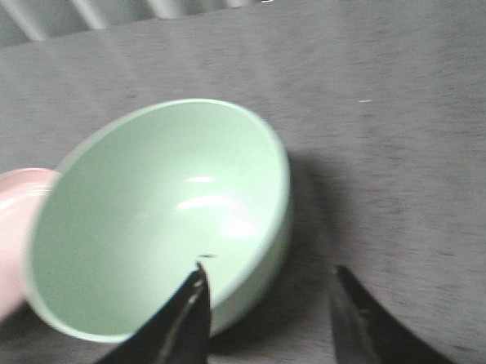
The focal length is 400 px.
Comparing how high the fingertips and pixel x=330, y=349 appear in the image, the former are higher.
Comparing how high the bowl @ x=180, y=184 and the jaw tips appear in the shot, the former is higher.
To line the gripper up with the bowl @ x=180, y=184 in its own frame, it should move 7.4 centimeters left and 5.5 centimeters down.
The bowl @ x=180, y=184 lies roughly 26.5 centimeters from the fingertips.
